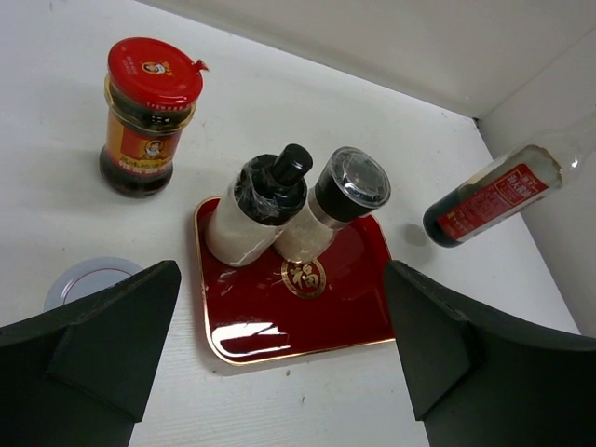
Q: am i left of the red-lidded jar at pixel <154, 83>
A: no
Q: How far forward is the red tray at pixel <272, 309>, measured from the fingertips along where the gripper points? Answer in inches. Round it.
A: 3 in
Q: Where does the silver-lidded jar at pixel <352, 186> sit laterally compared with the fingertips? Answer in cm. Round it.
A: 6 cm right
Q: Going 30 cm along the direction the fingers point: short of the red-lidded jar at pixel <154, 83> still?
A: no
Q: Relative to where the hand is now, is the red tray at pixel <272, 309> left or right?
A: left
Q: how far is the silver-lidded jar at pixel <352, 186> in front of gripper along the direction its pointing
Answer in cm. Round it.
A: 13 cm
